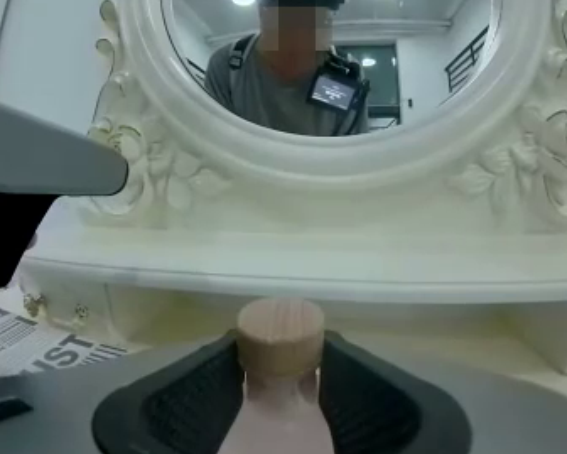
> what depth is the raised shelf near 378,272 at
6.1 inches
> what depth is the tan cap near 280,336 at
3.7 inches
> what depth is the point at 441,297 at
4.9 inches
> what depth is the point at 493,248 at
7.1 inches
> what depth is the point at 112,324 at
7.6 inches
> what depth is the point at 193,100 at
9.3 inches
